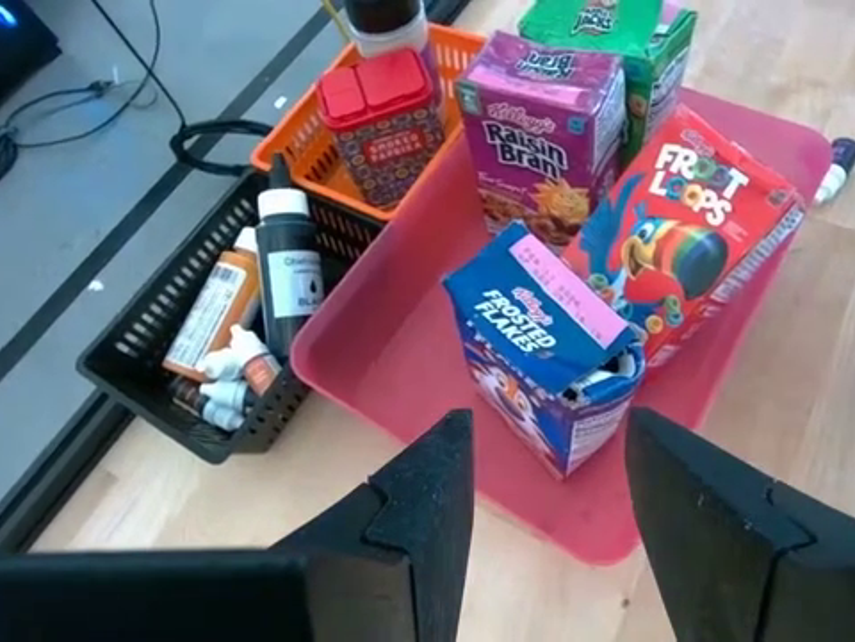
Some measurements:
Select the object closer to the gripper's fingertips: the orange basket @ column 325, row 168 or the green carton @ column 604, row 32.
green carton
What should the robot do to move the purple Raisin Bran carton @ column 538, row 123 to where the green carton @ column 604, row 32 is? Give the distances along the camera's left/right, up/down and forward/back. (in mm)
right by 33; up by 48; forward by 9
